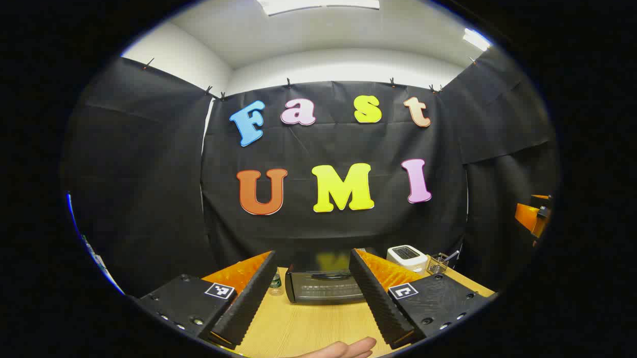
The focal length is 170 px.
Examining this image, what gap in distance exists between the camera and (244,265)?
4.21 inches

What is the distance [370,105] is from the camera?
97.9 centimetres

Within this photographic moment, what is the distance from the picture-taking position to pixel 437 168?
83.8cm

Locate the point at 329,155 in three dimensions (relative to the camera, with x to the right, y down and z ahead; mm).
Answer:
(66, -154, 944)

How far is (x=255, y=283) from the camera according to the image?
0.275 feet

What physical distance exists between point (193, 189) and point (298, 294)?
841 mm

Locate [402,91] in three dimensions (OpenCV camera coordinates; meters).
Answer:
(0.651, -0.770, 0.976)

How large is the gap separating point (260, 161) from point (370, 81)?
1101 millimetres

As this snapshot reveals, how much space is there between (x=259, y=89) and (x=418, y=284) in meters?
1.31

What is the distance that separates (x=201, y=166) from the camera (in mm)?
859

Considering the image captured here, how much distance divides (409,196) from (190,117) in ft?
4.67

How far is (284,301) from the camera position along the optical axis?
0.43 meters

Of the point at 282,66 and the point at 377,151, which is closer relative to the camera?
the point at 377,151

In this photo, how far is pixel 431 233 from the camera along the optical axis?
2.505 feet

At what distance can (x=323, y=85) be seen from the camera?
990 mm

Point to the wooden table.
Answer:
[308, 326]

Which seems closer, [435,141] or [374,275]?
[374,275]

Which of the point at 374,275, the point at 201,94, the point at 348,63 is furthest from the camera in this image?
the point at 348,63
